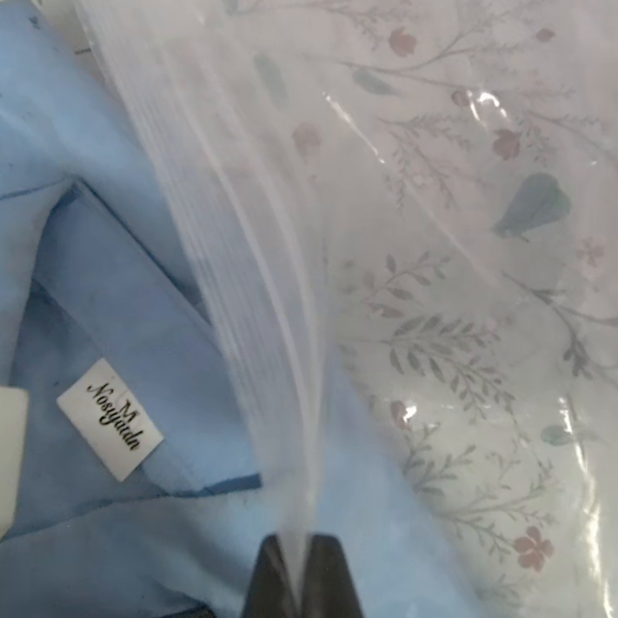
The estimated length of the white neck label is 3.0 cm.
The distance between the camera and the white neck label comes out to 17.1 cm.
For the white neck label, the width is 1.8 cm.
